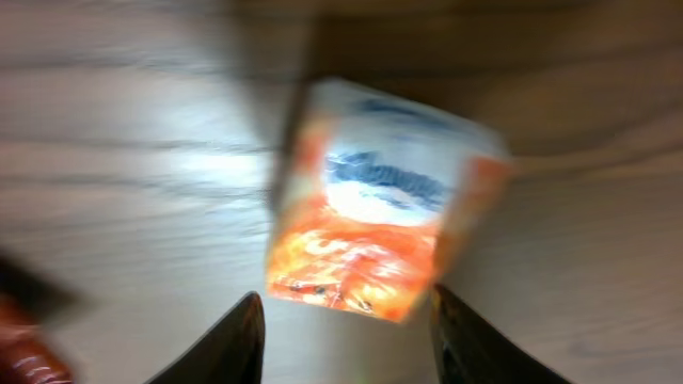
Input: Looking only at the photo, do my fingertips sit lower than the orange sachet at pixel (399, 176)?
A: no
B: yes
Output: B
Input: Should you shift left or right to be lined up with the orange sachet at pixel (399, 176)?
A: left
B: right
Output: B
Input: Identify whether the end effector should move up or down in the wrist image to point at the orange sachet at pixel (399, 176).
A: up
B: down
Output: A
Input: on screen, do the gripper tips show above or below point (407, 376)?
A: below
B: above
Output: B
